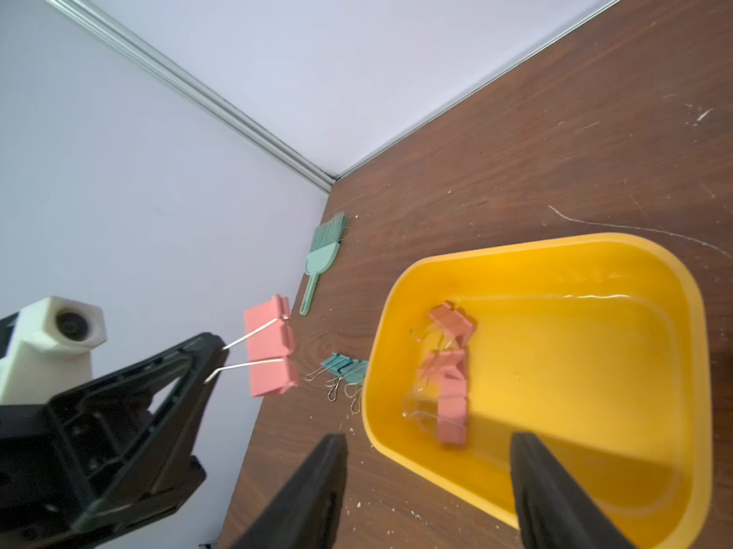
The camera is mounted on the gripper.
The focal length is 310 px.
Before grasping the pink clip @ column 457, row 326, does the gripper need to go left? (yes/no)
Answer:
no
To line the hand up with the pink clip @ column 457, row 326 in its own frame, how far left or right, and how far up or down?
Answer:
right: 0.044 m, down: 0.096 m
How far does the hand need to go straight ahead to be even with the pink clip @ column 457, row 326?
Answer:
0.199 m
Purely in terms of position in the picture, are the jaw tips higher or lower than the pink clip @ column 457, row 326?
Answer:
lower
